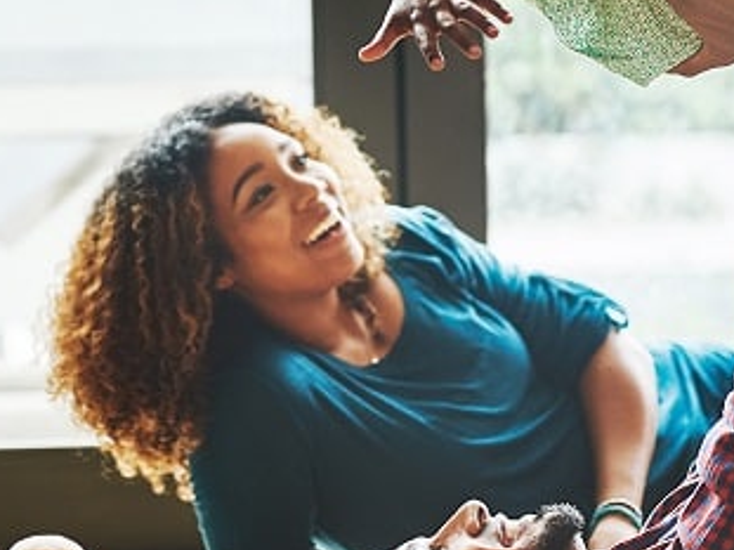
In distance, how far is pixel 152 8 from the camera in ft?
10.5

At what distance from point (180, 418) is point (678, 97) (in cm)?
128

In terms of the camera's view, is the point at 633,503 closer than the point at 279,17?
Yes

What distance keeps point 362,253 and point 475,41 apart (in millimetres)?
950

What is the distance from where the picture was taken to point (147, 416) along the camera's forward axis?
2322 mm

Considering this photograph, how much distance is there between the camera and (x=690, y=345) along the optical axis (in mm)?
2643

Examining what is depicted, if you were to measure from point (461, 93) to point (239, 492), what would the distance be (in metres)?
1.11

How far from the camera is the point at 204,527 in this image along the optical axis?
2.28 metres

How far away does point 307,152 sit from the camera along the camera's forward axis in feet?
8.25

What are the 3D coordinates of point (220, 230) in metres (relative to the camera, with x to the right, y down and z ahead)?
(-0.17, -0.05, 2.37)

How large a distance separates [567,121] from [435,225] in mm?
678

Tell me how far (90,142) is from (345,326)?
90 centimetres

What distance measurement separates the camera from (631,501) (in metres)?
2.26

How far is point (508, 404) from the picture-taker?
2.40 meters

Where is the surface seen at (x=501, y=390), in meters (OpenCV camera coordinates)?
(0.16, 0.14, 2.40)

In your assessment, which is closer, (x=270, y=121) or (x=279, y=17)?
(x=270, y=121)

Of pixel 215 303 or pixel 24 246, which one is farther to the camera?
pixel 24 246

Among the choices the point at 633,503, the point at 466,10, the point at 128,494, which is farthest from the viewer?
the point at 128,494

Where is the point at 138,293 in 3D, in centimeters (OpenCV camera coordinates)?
(-27, 2, 233)

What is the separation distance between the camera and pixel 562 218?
10.6 feet

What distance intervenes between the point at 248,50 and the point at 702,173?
77cm

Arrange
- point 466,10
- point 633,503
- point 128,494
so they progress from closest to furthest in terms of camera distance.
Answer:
point 466,10
point 633,503
point 128,494

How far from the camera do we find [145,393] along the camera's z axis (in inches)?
91.4
